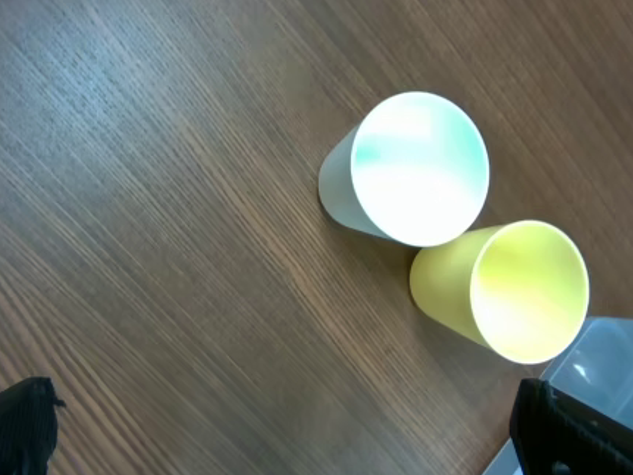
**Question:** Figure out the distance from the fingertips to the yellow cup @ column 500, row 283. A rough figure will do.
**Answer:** 10 inches

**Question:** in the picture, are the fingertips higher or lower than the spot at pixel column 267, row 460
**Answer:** higher

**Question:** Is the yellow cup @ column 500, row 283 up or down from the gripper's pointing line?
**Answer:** down

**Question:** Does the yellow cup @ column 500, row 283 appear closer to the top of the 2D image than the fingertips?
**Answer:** yes

